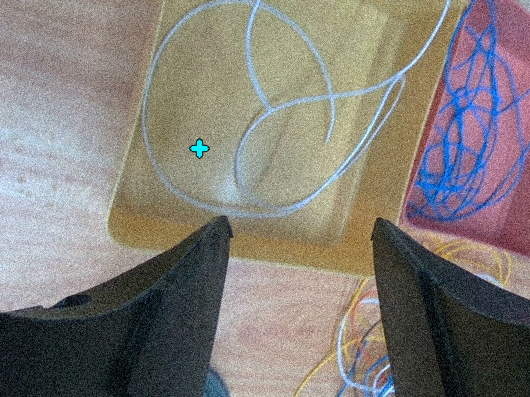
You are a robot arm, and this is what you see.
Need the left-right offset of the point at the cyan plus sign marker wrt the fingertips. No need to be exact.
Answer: left 0.07 metres
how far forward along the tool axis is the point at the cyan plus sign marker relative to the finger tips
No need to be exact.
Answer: 0.10 metres
